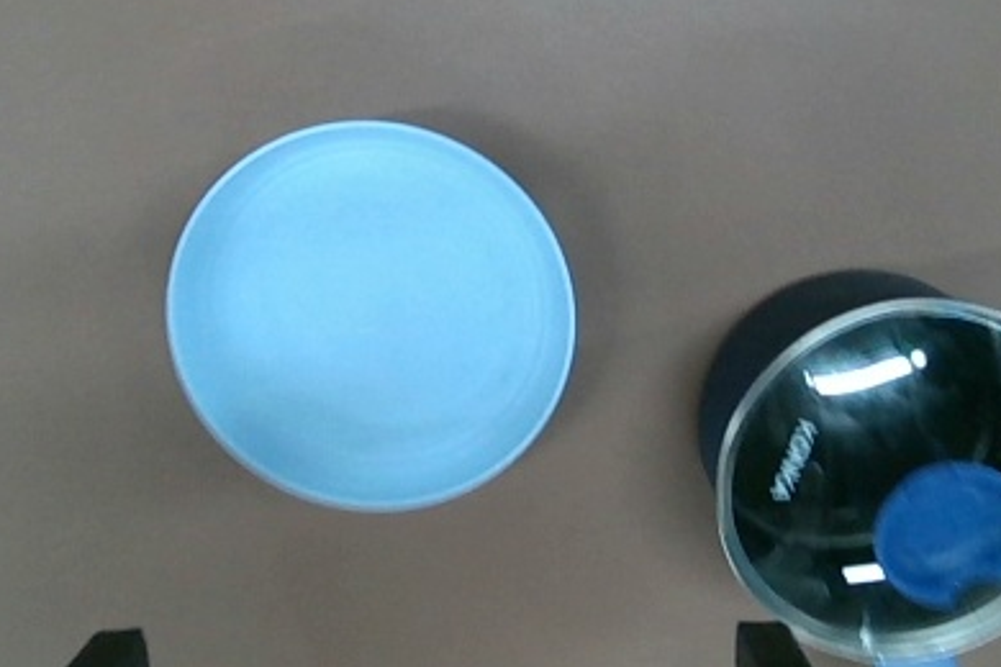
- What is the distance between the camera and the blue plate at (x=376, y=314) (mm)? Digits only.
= 503
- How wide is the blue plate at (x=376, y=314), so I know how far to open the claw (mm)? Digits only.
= 199
